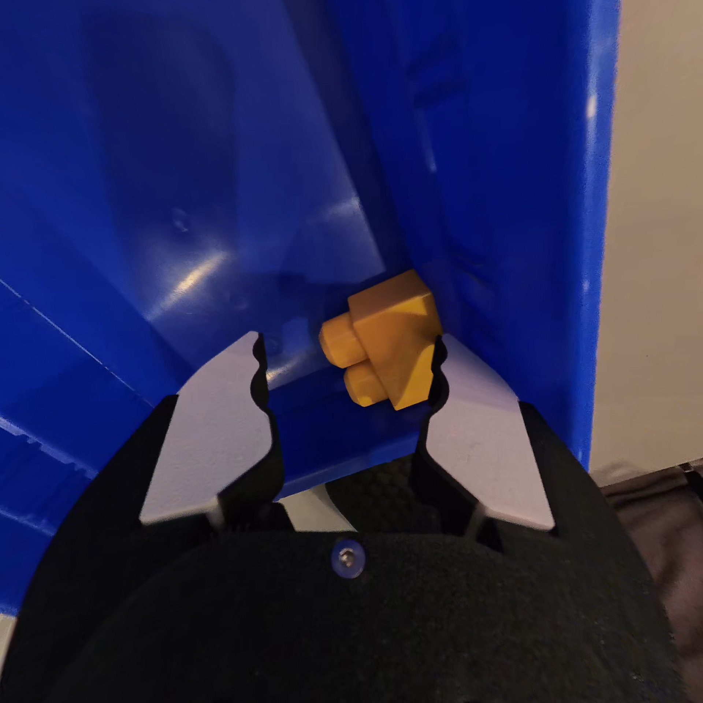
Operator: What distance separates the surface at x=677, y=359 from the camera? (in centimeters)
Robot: 21.2 centimeters
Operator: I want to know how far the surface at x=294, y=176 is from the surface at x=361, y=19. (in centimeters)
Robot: 5.4 centimeters
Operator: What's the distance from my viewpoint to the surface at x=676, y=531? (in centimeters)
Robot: 30.1 centimeters
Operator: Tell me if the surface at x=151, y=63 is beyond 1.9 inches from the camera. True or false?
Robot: True
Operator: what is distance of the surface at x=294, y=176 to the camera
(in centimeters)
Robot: 12.7 centimeters
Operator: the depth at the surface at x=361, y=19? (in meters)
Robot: 0.085 meters
